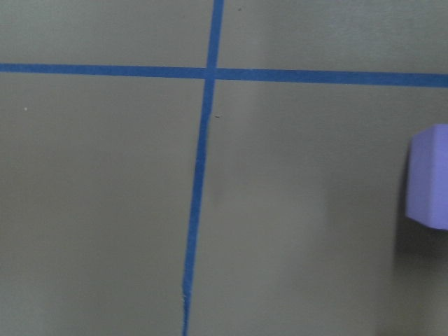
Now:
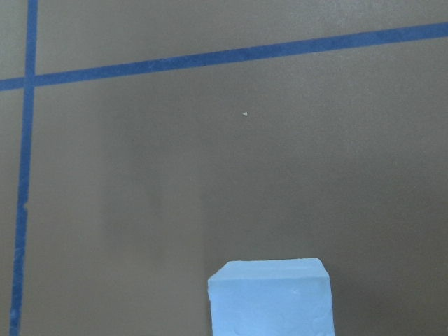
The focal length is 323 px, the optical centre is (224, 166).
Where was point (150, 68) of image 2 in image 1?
out of view
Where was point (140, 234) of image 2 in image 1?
out of view
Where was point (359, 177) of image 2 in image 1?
[75, 161]
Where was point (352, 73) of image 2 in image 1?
[83, 92]
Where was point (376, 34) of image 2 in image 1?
[100, 67]
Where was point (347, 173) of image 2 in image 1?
[69, 157]
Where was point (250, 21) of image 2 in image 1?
[38, 45]
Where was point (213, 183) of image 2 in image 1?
[5, 151]
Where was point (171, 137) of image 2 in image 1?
out of view
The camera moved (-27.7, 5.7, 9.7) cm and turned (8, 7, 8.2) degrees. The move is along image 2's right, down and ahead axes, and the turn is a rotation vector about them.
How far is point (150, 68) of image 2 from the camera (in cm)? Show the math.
In image 1: out of view, so can't triangulate
Estimated depth ≈ 24.9 cm
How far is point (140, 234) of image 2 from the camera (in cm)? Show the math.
In image 1: out of view, so can't triangulate
Estimated depth ≈ 23.5 cm
